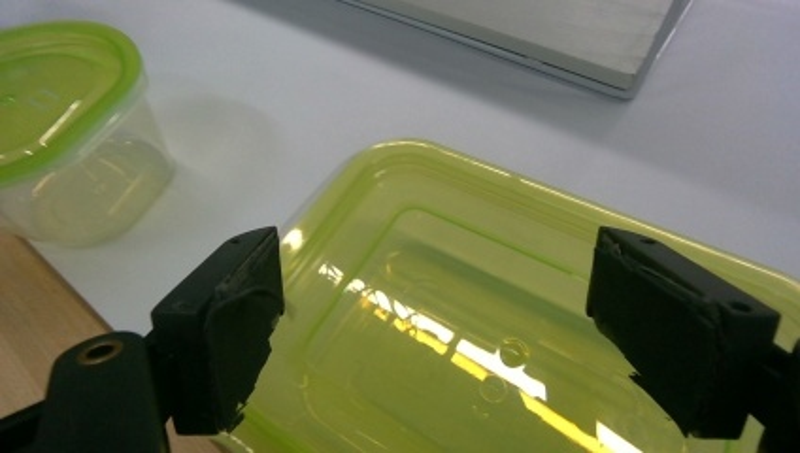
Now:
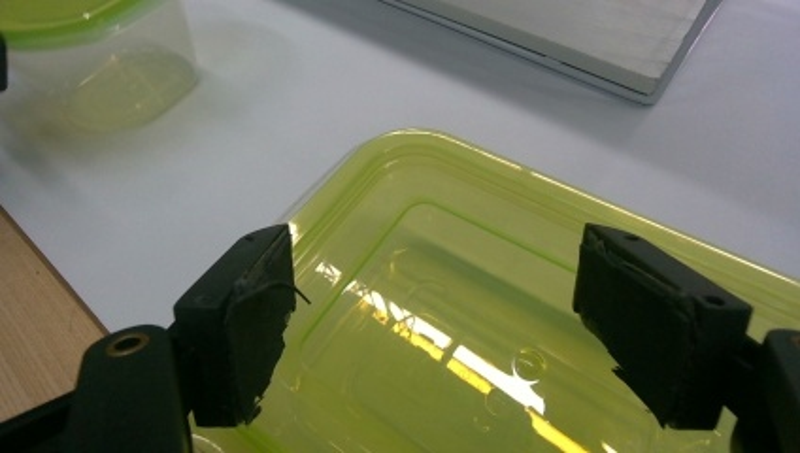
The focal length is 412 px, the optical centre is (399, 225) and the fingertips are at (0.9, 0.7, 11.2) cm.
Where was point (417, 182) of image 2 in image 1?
[407, 189]
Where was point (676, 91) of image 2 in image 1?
[653, 84]
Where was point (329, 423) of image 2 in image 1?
[337, 417]
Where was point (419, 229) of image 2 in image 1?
[413, 232]
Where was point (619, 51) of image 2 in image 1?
[597, 49]
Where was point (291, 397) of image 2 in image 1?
[299, 394]
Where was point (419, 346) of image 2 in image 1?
[424, 342]
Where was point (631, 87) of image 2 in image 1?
[609, 84]
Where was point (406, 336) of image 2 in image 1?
[412, 334]
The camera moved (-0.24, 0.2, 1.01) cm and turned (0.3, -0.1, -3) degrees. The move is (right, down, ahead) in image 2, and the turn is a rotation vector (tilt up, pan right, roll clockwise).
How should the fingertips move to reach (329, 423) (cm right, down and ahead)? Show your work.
Match in image 1: (337, 417)
Lens distortion: small
With the camera's turn undone = (337, 417) rotated by (-0.3, 0.1, 3) degrees = (328, 416)
Shift in y = 416 - 423 = -7 px, too small to triangulate
Depth by eye ≈ 14.0 cm
Right of the camera = (x - centre x) * depth / focal length = (329 - 399) * 14.0 / 412 = -2.4 cm
Down from the camera = (y - centre y) * depth / focal length = (423 - 225) * 14.0 / 412 = 6.7 cm
From the fingertips = (right, down, depth) - fingertips = (-2.4, 6.7, 14.0) - (0.9, 0.7, 11.2) = (-3.3, 6.0, 2.8) cm
Between the fingers? no
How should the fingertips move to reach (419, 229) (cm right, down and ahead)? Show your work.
Match in image 1: (413, 232)
Lens distortion: small
With the camera's turn undone = (413, 232) rotated by (-0.3, 0.1, 3) degrees = (413, 235)
Shift in x = 413 - 419 = -6 px, too small to triangulate
Depth by eye ≈ 18.3 cm
Right of the camera = (x - centre x) * depth / focal length = (419 - 399) * 18.3 / 412 = 0.9 cm
Down from the camera = (y - centre y) * depth / focal length = (229 - 225) * 18.3 / 412 = 0.2 cm
From the fingertips = (right, down, depth) - fingertips = (0.9, 0.2, 18.3) - (0.9, 0.7, 11.2) = (0.0, -0.5, 7.1) cm
Between the fingers? no
